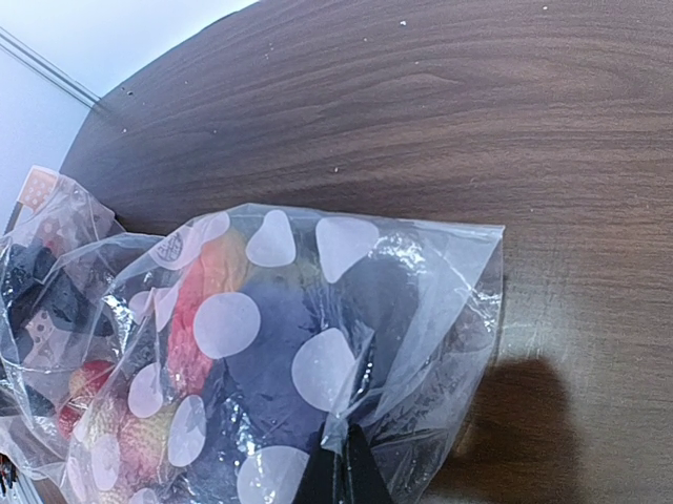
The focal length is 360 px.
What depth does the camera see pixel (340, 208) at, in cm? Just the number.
19.3
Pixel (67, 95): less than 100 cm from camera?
Yep
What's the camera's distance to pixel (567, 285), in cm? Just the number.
12.6
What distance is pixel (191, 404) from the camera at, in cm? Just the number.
10.4
